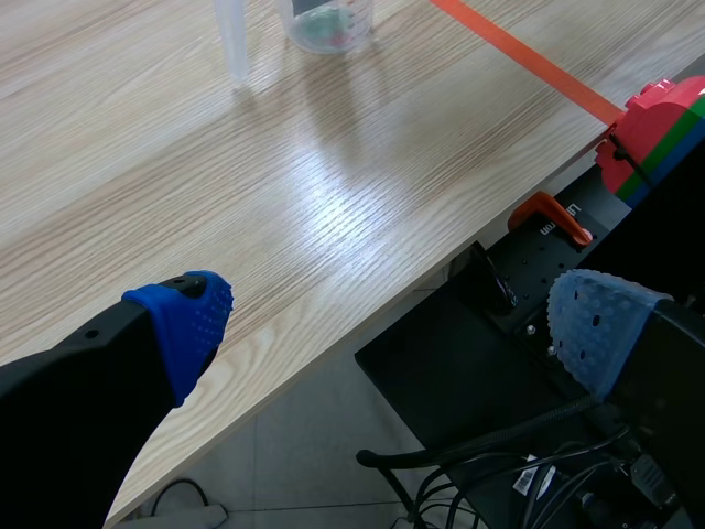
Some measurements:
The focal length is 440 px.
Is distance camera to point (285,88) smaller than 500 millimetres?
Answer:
Yes.
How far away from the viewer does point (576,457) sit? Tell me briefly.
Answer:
Approximately 419 millimetres.
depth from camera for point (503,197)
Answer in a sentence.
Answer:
Point (503,197) sits about 294 millimetres away.
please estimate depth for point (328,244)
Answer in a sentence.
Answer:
It's 287 millimetres away.
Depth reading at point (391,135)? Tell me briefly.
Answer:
Roughly 321 millimetres.
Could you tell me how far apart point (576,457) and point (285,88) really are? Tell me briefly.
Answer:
433 millimetres
